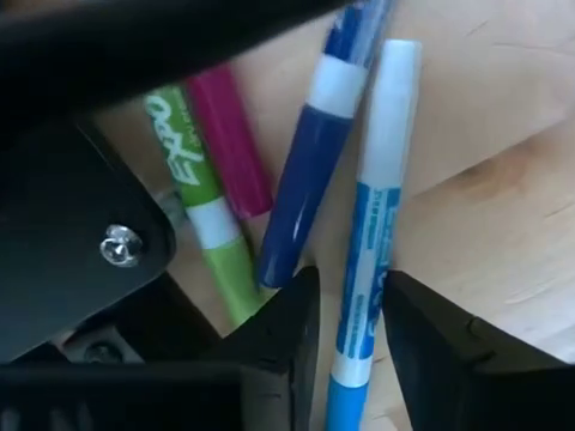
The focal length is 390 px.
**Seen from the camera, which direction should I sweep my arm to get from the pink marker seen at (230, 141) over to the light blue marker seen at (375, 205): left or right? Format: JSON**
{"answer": "right"}

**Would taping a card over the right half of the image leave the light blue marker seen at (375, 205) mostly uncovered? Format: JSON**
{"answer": "no"}

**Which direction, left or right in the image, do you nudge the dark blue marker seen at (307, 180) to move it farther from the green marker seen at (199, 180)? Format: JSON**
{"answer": "right"}

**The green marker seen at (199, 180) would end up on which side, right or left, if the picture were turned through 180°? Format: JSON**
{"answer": "right"}

